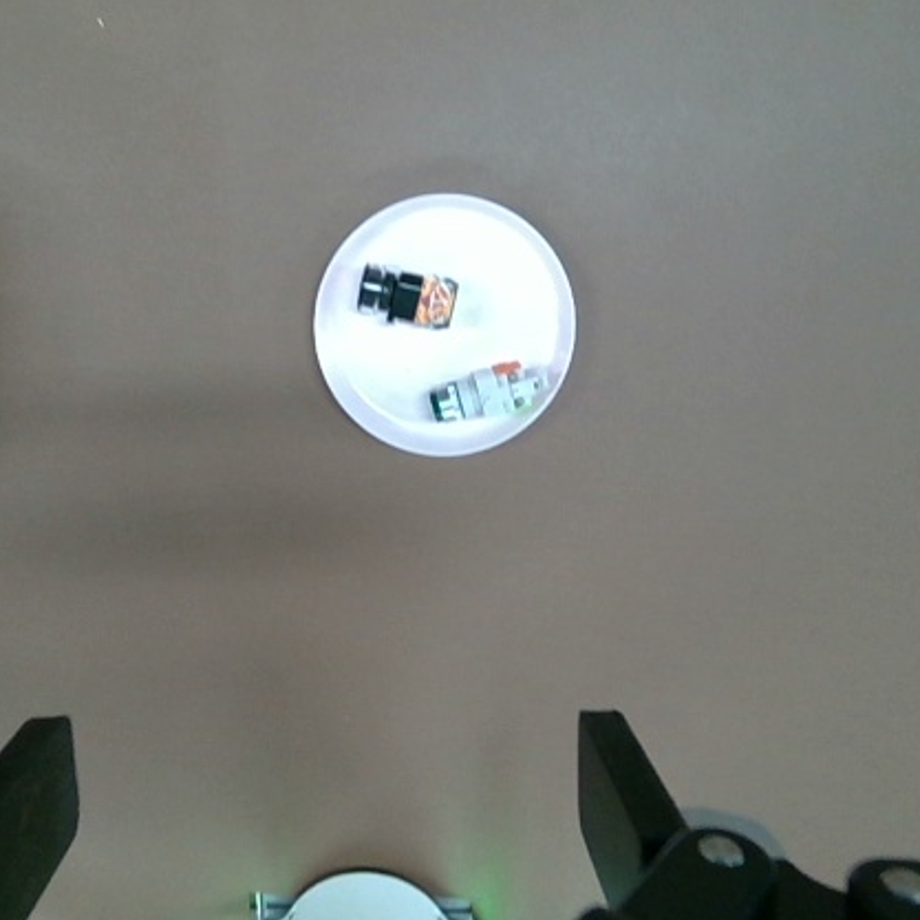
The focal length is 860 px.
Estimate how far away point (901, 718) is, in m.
0.67
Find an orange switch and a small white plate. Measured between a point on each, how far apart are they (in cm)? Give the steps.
Orange switch: at (409, 294), depth ≈ 60.5 cm
Small white plate: at (378, 384), depth ≈ 62.9 cm
Gap in the image plane ≈ 6.7 cm
Depth gap = 62.9 − 60.5 = 2.4 cm
Distance = √(gap in the image plane² + depth gap²) = √(6.7² + 2.4²) = 7.1 cm
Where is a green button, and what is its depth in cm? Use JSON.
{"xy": [484, 393], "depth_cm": 61.0}
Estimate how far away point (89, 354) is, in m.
0.64
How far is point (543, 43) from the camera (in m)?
0.58
